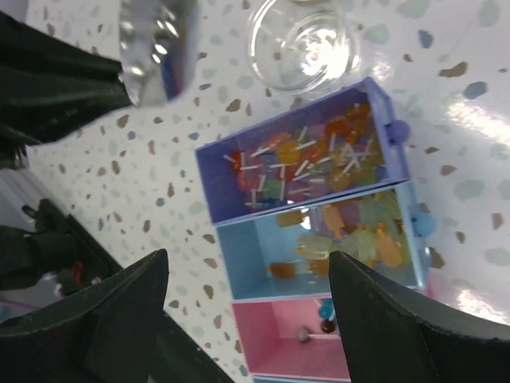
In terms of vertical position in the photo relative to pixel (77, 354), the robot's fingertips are further up.
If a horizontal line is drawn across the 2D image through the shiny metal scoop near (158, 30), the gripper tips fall below it.
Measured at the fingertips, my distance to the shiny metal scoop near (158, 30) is 133 millimeters.
